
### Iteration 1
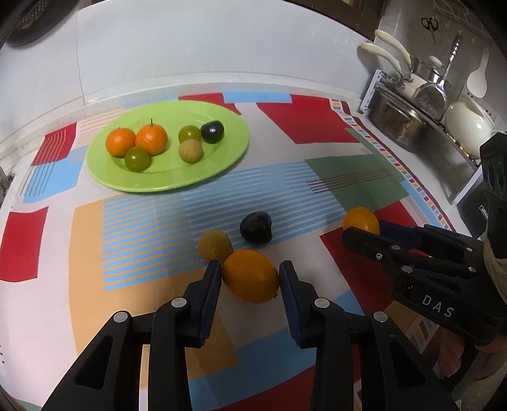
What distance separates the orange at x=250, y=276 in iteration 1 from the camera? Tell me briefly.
Approximately 108 mm.
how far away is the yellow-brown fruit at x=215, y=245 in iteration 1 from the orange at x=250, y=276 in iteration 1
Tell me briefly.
About 41 mm.

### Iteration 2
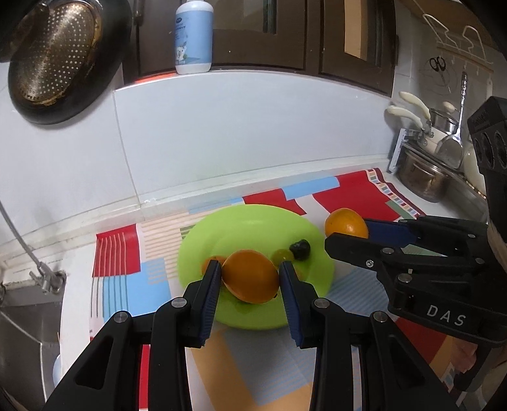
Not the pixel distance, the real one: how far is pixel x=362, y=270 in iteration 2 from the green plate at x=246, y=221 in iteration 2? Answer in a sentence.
They're about 207 mm apart.
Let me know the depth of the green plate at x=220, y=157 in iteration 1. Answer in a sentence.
Its depth is about 215 mm.
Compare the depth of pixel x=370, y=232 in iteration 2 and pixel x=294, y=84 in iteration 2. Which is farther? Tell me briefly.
Farther: pixel x=294, y=84 in iteration 2
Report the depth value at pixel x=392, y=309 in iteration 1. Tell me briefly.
Roughly 142 mm.
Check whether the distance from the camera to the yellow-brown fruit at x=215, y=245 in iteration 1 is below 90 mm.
no
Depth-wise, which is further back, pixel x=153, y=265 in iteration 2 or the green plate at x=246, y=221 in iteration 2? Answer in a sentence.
The green plate at x=246, y=221 in iteration 2 is more distant.
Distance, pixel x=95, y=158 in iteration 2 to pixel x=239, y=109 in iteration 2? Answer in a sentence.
The distance is about 247 mm.
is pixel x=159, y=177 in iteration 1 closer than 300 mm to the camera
yes
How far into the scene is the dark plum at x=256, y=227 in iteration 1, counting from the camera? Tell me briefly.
155 mm.
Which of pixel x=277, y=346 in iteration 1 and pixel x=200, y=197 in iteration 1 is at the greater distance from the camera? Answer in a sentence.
Pixel x=200, y=197 in iteration 1, it's more distant.
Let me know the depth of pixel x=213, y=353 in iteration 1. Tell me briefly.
106 mm from the camera.
